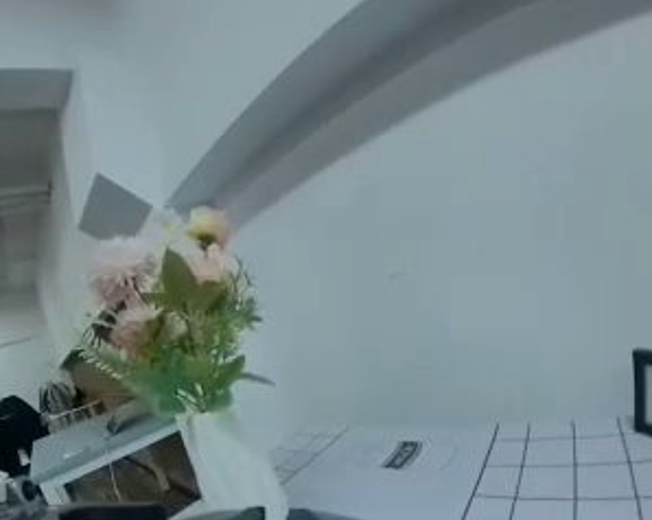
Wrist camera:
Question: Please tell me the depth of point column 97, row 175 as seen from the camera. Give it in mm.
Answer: About 888mm from the camera.

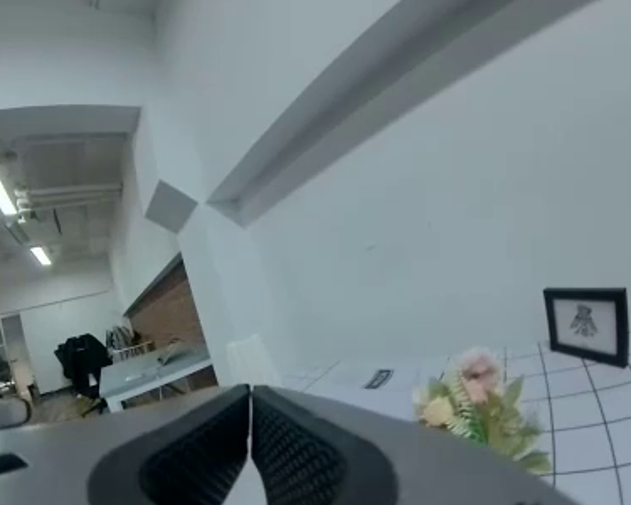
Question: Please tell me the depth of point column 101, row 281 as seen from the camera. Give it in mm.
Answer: About 4211mm from the camera.

